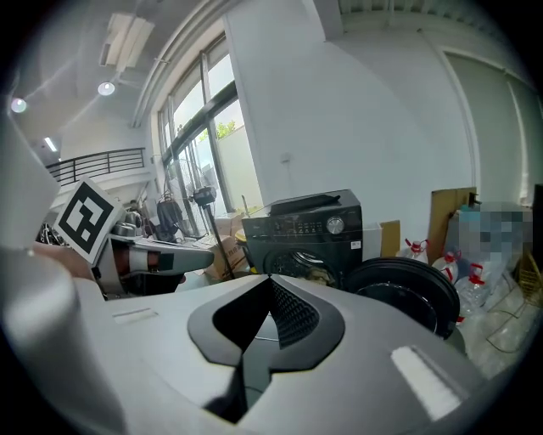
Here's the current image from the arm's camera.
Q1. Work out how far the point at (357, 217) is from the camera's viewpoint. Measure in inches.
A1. I'd say 16.4 inches.

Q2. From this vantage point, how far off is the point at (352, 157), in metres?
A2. Estimated at 0.926 metres.

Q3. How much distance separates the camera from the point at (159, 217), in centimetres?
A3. Estimated at 267.6 centimetres.

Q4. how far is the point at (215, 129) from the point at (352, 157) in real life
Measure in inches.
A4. I'd say 85.6 inches.

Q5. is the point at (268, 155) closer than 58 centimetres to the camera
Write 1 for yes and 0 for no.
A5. 0

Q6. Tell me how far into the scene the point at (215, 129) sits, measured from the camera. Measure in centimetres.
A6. I'd estimate 188.0 centimetres.

